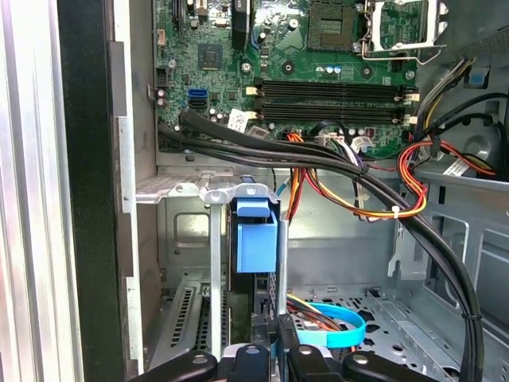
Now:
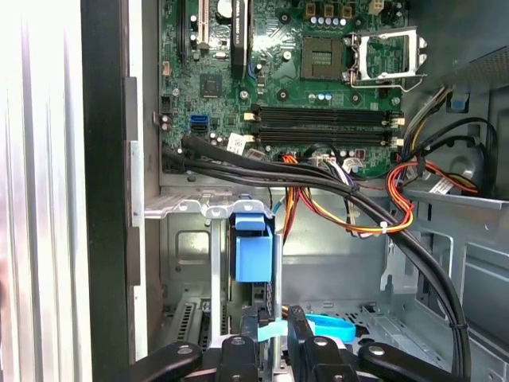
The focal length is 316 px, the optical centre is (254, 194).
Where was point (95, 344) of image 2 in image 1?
[85, 338]
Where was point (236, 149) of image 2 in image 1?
[238, 126]
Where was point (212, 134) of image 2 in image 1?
[212, 110]
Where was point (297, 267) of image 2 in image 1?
[300, 251]
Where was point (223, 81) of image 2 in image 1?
[224, 52]
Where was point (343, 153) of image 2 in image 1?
[351, 132]
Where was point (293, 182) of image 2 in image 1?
[299, 163]
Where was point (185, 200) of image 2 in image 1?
[181, 184]
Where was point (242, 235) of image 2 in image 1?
[245, 222]
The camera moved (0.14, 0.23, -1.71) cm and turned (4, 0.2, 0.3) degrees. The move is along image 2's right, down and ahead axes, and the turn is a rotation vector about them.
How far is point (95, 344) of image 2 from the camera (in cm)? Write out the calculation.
Match in image 1: (85, 338)
Lens distortion: small
Corrected for the turn = (85, 338) rotated by (-4, -0.2, -0.3) degrees = (78, 367)
Disparity in y = 367 - 344 = 23 px
Pixels from centre = 367 - 194 = 173 px
Depth = (focal length · move down - pixels from centre · move ahead) / disparity = (316 · 0.23 - 173 · (-1.71)) / 23 = (72.68 - (-295.83)) / 23 = 368.51 / 23 = 16.0 cm
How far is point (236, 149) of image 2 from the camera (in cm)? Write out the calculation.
Match in image 1: (238, 126)
Lens distortion: small
Corrected for the turn = (238, 126) rotated by (-4, -0.2, -0.3) degrees = (237, 149)
Disparity in x = 237 - 236 = 1 px, too small to triangulate
Estimated depth ≈ 26.4 cm
